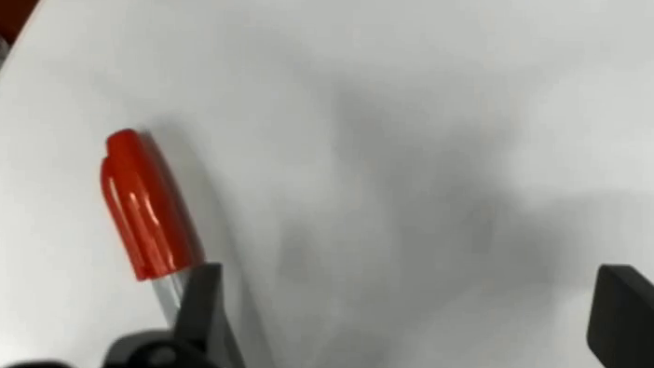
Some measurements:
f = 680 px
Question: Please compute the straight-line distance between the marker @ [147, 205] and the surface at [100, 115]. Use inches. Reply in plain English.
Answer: Measured point to point, the marker @ [147, 205] and the surface at [100, 115] are 1.7 inches apart.

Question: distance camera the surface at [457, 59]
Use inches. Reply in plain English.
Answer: The surface at [457, 59] is at a depth of 8.5 inches.

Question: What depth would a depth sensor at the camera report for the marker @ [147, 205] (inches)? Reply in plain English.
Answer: As far as I can tell, the marker @ [147, 205] is 8.3 inches from the camera.

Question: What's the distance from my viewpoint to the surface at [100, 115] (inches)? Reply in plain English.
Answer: From the viewpoint of this photo, the surface at [100, 115] is 9.1 inches away.

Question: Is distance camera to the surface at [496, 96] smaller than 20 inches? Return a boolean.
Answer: true

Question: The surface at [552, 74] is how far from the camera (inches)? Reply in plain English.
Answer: Measured from the camera, the surface at [552, 74] is 8.3 inches away.

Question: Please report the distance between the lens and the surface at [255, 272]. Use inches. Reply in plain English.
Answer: The depth at the surface at [255, 272] is 9.0 inches.

